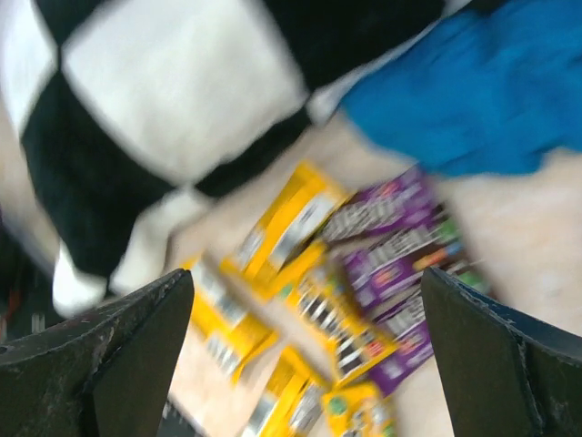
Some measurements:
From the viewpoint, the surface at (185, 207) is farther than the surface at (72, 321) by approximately 0.31 m.
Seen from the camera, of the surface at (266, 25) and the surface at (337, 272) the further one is the surface at (337, 272).
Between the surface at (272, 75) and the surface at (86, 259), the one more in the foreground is the surface at (272, 75).
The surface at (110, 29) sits 0.30 m from the camera.
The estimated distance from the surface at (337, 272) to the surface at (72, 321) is 0.29 m.
